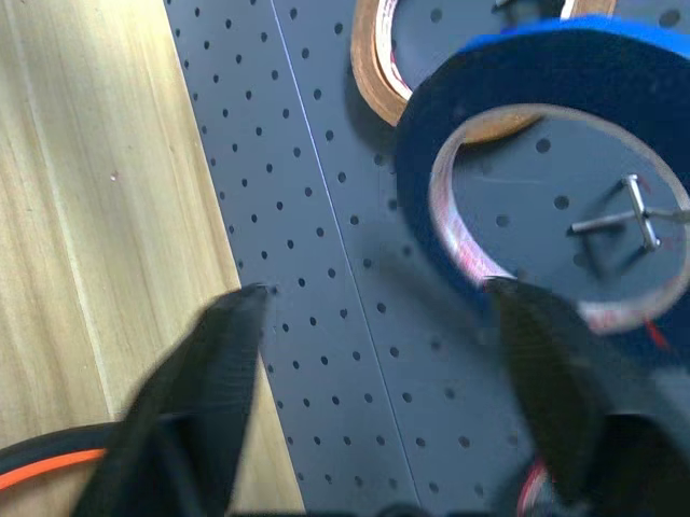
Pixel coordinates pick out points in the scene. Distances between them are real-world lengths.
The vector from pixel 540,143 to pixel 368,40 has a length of 3.6 inches.
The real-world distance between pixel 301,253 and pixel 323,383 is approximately 3.1 inches.
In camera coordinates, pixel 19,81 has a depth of 8.8 inches.
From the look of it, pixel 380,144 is 8.2 inches from the camera.
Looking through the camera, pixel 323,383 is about 9.9 inches away.
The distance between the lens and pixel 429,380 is 8.4 inches.
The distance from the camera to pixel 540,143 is 6.6 inches.
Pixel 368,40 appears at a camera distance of 7.6 inches.
